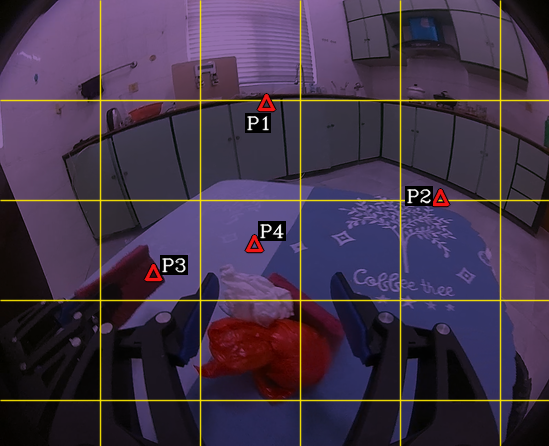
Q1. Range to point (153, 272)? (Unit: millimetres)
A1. The depth is 165 millimeters.

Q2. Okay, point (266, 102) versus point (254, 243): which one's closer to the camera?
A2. Point (254, 243) sits closer.

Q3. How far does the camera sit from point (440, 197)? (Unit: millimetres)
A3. It's 1382 millimeters away.

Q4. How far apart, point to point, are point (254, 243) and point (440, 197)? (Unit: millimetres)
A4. Somewhere around 1825 millimeters.

